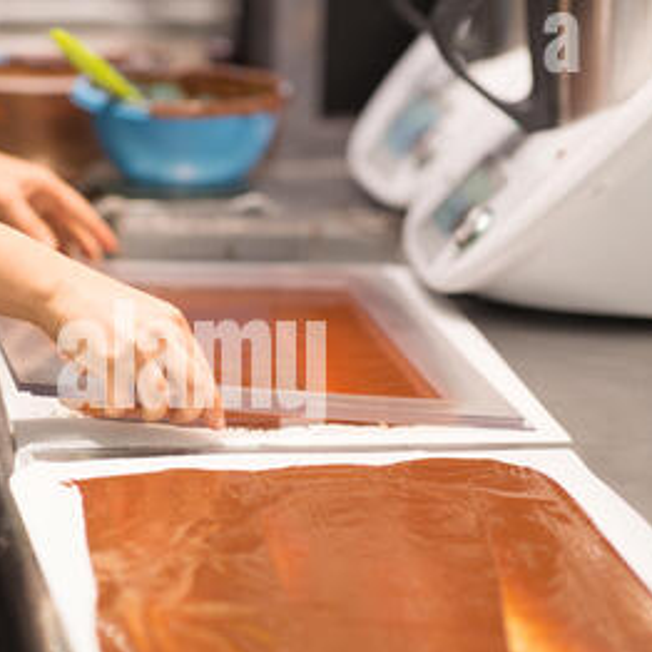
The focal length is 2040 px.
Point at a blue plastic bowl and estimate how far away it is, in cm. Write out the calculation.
Pixel: (185, 138)
Opposite edges: (98, 133), (272, 140)
Size in pixels = sqrt((272 - 98)^2 + (140 - 133)^2) = 174 px
Physical size ≈ 17.5 cm
Depth = focal length * physical size / size in pixels = 2040 * 17.5 / 174 = 205.2 cm
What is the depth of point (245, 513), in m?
1.382
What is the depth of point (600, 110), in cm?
163.5
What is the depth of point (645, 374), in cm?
162.4
